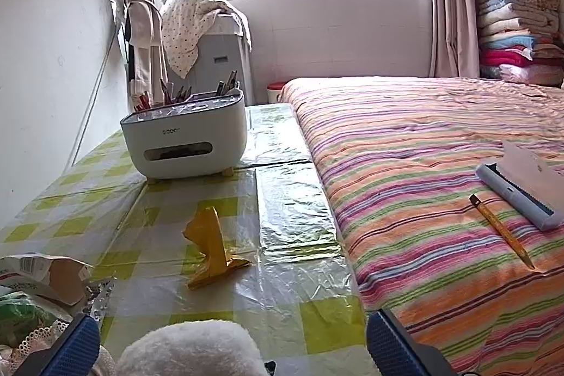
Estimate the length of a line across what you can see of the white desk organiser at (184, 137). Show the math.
Real size: about 19.9 cm
Edges: (130, 154), (246, 126)
Size in the image = sqrt((246 - 130)^2 + (154 - 126)^2) = 119 px
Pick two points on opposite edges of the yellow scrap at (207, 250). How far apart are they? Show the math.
Real size: about 6.3 cm
Edges: (192, 219), (221, 278)
Size in the image = sqrt((221 - 192)^2 + (278 - 219)^2) = 66 px
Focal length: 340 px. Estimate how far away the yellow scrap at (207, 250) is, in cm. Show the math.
Distance = focal length * real size / size in the image = 340 * 6.3 / 66 = 32.5 cm
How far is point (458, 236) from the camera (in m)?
0.305
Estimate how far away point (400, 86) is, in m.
1.060
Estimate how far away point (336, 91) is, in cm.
105.0
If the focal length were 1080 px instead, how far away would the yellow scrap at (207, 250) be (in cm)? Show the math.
Distance = focal length * real size / size in the image = 1080 * 6.3 / 66 = 103.1 cm
